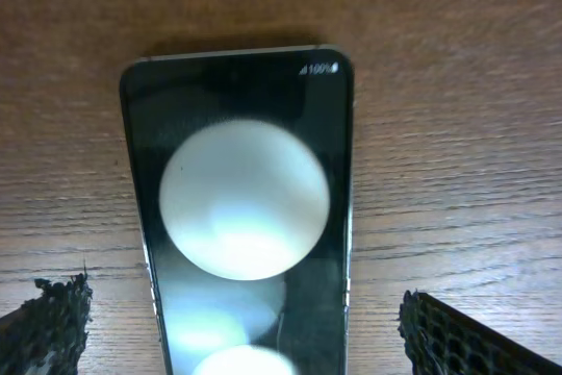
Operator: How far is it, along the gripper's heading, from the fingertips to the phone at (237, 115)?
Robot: 3.2 cm
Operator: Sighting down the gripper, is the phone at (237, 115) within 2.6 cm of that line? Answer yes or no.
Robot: no
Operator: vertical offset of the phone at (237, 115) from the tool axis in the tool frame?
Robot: up by 4.7 cm
